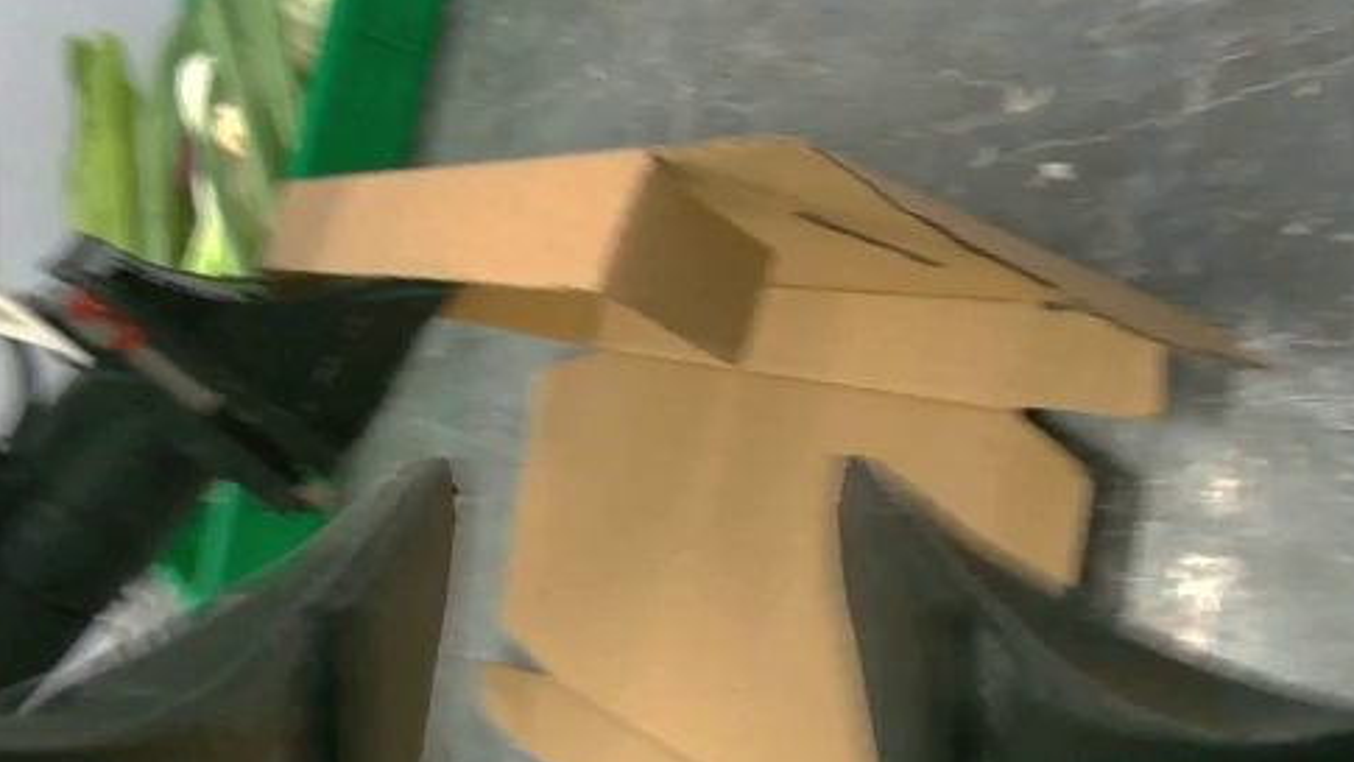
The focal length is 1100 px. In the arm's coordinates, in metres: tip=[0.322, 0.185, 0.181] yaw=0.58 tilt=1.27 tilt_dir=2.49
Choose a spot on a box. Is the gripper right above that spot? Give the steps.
Box: at (785, 314)
Where the gripper would land: (1167, 533)
Gap right in the picture ~ -0.111 m
Gap up in the picture ~ 0.077 m
Picture right, in the arm's axes = (cos(yaw), sin(yaw)) = (cos(0.58), sin(0.58)) = (0.836, 0.548)
Picture up, in the arm's axes = (-sin(yaw), cos(yaw)) = (-0.548, 0.836)
Move = gap right * picture right + gap up * picture up = -0.111 * (0.836, 0.548) + 0.077 * (-0.548, 0.836) = (-0.135, 0.004) m
Goal = tip + move = (0.322, 0.185) + (-0.135, 0.004) = (0.187, 0.189) m
Length of the move = sqrt((-0.135)**2 + 0.004**2) = 0.135 m
Lined up (within 0.02 m)? 0.135 >= 0.02, so no
